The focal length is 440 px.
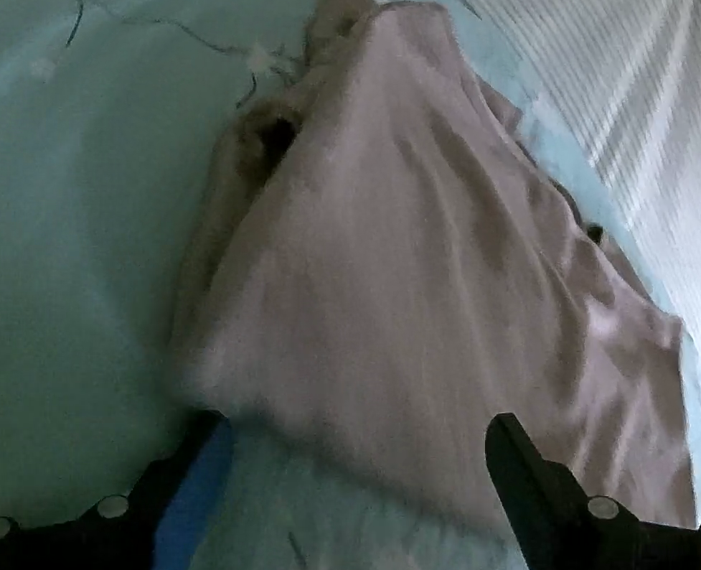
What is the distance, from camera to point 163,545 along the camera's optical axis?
6.1cm

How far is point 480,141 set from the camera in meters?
0.258

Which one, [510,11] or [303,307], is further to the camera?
[510,11]

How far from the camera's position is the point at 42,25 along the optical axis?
11.0 cm

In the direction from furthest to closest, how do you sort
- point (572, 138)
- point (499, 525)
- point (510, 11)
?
point (572, 138)
point (510, 11)
point (499, 525)

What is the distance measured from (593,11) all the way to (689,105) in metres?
0.181

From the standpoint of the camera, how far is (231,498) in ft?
0.321

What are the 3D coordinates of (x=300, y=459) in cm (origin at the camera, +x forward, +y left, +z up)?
(11.4, 1.4, -4.8)

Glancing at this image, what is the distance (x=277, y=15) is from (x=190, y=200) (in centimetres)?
14.2

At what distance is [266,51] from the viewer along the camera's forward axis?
0.187m

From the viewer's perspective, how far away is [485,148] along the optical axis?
260 millimetres

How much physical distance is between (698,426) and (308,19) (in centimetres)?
67.3

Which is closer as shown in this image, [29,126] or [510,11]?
[29,126]

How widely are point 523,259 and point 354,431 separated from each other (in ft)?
0.443

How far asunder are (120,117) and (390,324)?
114 mm

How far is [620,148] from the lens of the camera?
1.532 feet

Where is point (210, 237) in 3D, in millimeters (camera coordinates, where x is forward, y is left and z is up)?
(128, 42, 14)

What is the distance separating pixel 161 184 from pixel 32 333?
0.202ft

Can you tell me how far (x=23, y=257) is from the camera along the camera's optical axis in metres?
0.087

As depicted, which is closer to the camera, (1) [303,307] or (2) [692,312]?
(1) [303,307]

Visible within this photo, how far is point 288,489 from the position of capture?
108 mm

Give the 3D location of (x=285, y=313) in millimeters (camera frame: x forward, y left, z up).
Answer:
(123, 18, -8)

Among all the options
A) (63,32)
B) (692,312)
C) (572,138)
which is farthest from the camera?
(692,312)
